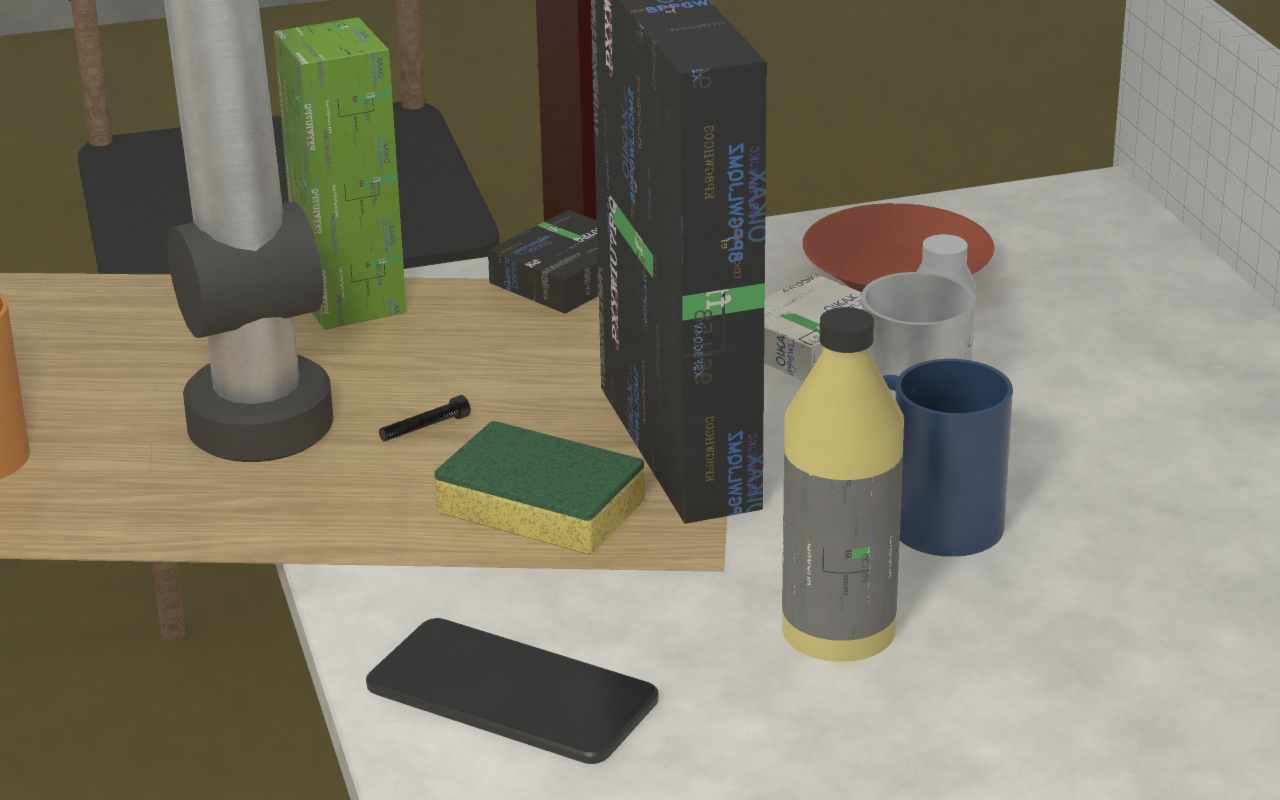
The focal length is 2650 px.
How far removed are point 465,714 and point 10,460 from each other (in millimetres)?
421

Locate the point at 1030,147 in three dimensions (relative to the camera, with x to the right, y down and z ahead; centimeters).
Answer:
(62.2, -40.2, 422.5)

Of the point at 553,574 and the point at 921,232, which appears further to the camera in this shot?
the point at 921,232

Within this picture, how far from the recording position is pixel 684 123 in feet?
5.055

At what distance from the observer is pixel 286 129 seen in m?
1.887

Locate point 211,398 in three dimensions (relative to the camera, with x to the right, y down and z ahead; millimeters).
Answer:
(-284, -1, 1756)

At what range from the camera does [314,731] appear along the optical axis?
2911 mm

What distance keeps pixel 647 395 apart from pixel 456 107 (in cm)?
274.8

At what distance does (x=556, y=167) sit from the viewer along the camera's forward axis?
3581mm

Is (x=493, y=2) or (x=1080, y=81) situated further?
(x=493, y=2)

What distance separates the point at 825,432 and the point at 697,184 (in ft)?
0.599

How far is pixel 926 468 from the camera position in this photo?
1616 mm

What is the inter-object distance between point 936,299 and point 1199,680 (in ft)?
1.168

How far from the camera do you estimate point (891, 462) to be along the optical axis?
4.898ft

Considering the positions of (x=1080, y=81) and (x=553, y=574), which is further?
(x=1080, y=81)

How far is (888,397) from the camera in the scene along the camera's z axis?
4.884ft

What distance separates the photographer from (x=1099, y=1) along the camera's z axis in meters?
4.771
